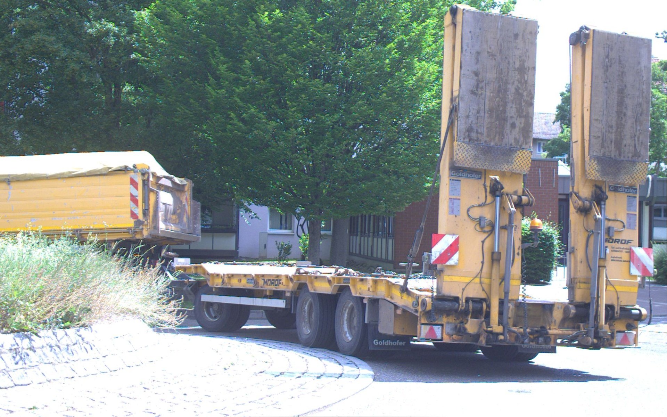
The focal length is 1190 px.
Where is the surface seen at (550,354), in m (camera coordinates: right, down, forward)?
(2.43, 1.66, 13.20)

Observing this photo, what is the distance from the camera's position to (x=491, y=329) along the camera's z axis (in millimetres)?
11256

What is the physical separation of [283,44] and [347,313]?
10276 millimetres

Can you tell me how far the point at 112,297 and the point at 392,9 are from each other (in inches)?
566

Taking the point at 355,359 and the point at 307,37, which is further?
the point at 307,37

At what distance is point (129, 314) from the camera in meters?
11.5

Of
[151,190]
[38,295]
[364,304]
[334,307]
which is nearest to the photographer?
[38,295]

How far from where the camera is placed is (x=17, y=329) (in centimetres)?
924

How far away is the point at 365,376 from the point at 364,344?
4.90 ft

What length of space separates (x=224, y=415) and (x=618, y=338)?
472cm

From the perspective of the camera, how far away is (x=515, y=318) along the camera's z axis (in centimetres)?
1121

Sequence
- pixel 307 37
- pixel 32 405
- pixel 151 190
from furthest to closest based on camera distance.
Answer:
1. pixel 307 37
2. pixel 151 190
3. pixel 32 405

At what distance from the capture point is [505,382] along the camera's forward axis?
11660 mm

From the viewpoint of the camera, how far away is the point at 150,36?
2506 cm

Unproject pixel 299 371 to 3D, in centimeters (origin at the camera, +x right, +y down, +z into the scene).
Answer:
(-30, 158, 1132)

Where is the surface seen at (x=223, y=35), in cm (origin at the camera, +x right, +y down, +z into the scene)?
(-222, -346, 2465)

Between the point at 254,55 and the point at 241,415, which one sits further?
the point at 254,55

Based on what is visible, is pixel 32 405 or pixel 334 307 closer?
pixel 32 405

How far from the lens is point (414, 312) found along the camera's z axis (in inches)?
448

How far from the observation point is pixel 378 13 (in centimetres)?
2306

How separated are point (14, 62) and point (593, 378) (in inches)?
732

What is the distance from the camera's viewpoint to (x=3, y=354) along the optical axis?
8.89 metres

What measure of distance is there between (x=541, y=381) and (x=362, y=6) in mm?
13261
